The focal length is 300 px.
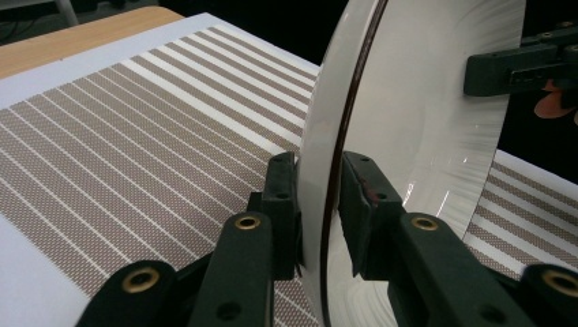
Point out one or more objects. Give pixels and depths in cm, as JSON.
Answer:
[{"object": "brown-and-white striped placemat", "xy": [137, 136], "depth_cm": 23.9}, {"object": "plate", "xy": [421, 123], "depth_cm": 17.8}]

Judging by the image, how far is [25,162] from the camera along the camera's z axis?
0.209 metres

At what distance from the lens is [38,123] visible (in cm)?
23.4

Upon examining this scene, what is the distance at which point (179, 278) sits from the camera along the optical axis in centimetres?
6.1

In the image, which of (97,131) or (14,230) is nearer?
(14,230)

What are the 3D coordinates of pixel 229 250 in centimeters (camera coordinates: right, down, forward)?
(-1.3, 1.8, 6.3)

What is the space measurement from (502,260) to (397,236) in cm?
19.6

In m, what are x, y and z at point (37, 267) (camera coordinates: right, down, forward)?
(-0.143, 0.059, 0.166)

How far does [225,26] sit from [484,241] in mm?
373

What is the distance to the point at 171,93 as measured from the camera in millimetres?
280

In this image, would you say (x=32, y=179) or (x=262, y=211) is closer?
(x=262, y=211)

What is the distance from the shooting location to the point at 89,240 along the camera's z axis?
179mm

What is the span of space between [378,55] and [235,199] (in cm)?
13.6

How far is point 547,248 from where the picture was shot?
0.222 meters

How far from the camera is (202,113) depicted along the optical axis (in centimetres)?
26.7

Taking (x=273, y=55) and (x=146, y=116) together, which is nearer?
(x=146, y=116)

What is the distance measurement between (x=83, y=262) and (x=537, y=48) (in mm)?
279

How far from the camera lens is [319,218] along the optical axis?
78 millimetres
